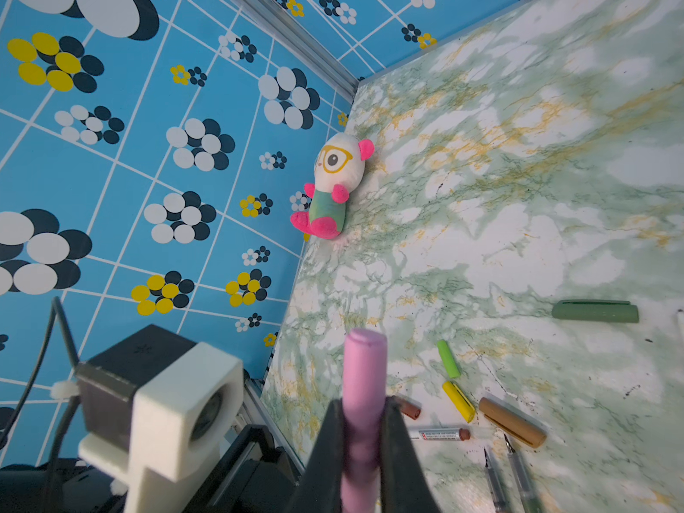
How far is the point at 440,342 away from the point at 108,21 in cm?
68.4

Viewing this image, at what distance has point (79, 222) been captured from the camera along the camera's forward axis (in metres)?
0.499

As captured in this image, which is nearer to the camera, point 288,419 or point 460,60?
point 460,60

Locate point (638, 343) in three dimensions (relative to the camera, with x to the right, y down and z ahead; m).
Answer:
(0.231, 0.064, 0.213)

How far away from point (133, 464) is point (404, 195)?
1.393 ft

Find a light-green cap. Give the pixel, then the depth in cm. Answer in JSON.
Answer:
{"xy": [448, 358], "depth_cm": 32.4}

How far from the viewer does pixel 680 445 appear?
186 millimetres

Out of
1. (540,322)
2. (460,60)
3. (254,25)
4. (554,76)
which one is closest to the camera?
(540,322)

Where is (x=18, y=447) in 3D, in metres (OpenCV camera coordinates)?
(-0.521, 0.287, 0.506)

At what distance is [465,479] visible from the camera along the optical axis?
0.939ft

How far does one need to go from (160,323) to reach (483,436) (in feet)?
1.915

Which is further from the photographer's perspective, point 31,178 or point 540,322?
point 31,178

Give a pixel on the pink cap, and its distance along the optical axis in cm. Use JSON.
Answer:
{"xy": [365, 369], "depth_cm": 8.1}

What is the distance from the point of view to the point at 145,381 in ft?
0.334

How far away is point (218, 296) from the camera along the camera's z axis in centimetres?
64.3

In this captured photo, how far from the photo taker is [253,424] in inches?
7.11

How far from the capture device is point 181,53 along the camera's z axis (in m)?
0.541

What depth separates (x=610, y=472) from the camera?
20.9 centimetres

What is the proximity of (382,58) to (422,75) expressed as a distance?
16.4 cm
